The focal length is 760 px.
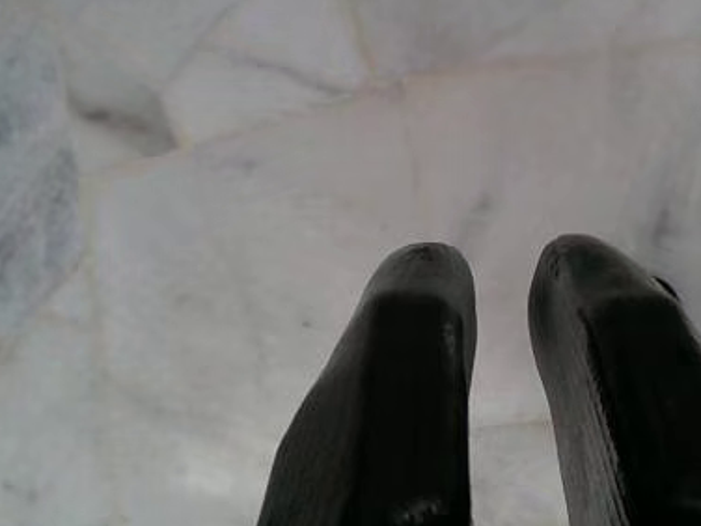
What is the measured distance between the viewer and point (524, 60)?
2.196ft

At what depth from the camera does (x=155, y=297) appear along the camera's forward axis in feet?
2.46

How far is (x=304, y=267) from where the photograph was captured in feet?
2.36

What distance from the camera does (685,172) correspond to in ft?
2.09

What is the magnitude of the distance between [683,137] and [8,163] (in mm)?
654

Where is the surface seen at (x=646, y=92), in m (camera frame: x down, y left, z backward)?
(-0.154, -0.267, -0.644)

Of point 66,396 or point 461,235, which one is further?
point 66,396

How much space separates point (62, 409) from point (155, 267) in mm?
165

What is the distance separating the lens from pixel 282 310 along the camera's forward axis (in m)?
0.72

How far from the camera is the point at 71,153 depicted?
0.77 m

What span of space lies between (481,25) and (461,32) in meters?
0.02

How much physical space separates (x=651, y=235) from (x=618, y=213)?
0.117 ft

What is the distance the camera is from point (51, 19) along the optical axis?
2.600 ft

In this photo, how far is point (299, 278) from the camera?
0.72 meters

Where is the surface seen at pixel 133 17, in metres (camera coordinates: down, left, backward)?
(-0.246, 0.215, -0.763)

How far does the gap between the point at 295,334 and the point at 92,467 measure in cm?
23.6

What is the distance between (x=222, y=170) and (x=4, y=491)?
1.235ft

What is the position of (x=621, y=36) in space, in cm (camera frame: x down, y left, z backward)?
(-20.7, -24.7, -65.0)

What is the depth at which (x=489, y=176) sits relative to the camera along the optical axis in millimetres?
676
